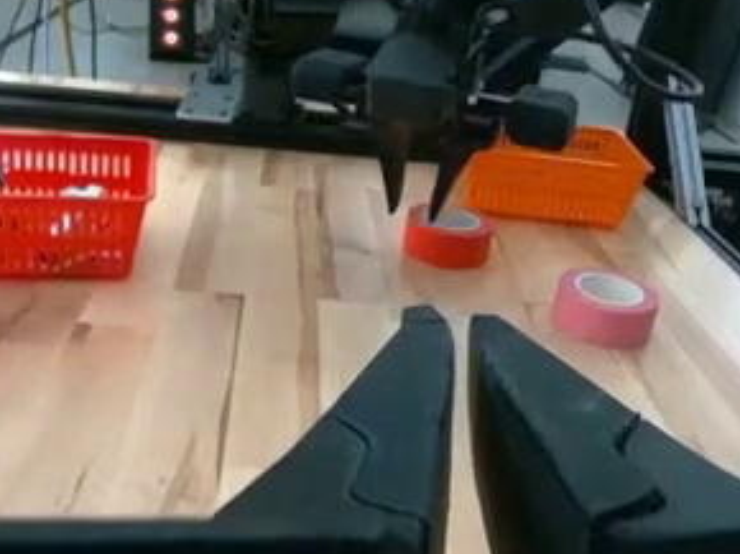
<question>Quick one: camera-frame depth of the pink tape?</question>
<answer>51.2 cm.</answer>
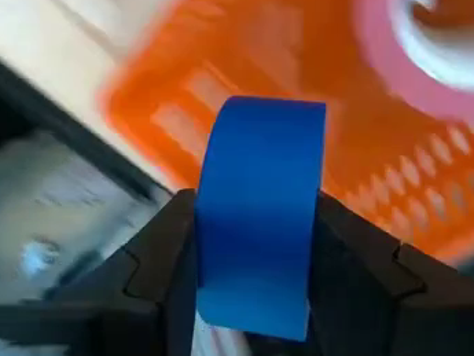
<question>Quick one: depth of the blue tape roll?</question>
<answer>9.0 cm.</answer>
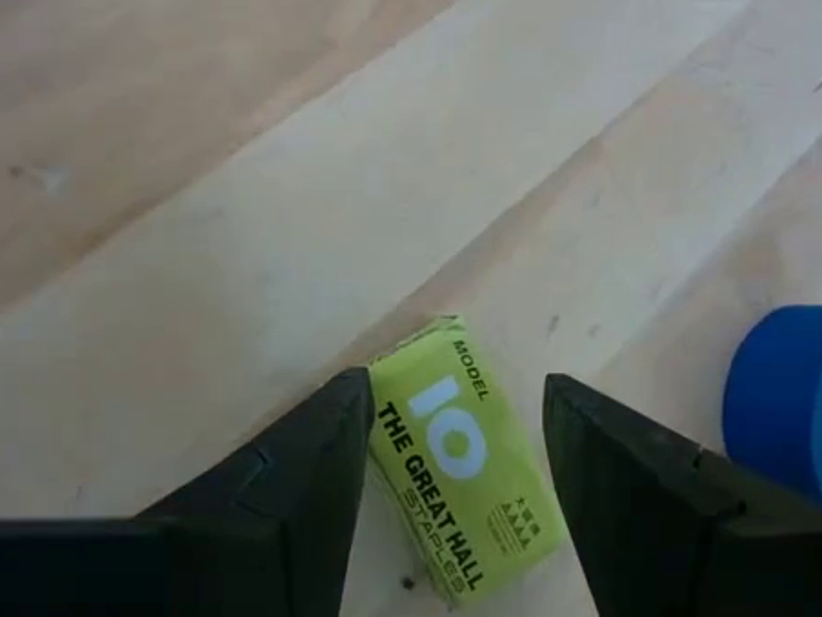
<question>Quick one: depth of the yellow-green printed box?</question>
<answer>11.1 cm.</answer>
